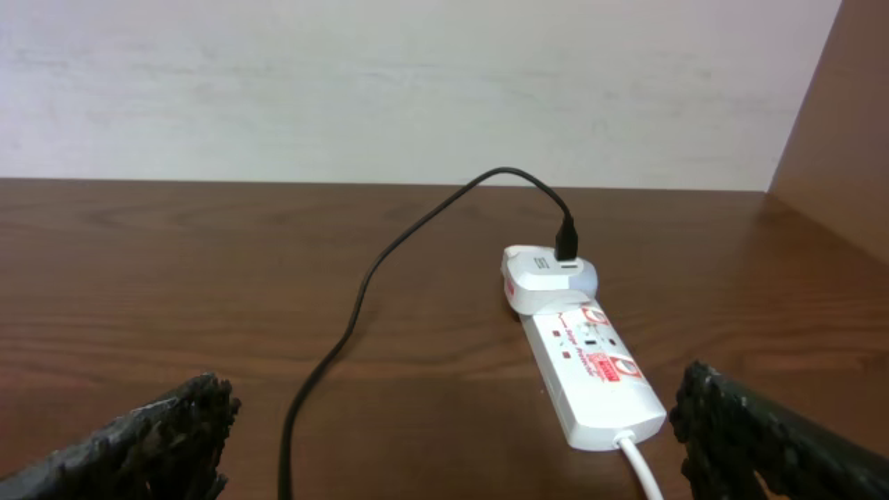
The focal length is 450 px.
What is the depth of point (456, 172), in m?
0.618
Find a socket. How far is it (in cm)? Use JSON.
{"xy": [591, 368], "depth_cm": 29.8}
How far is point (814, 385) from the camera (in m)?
0.334
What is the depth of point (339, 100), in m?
0.554
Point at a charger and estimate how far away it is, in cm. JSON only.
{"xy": [364, 284], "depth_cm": 39.6}
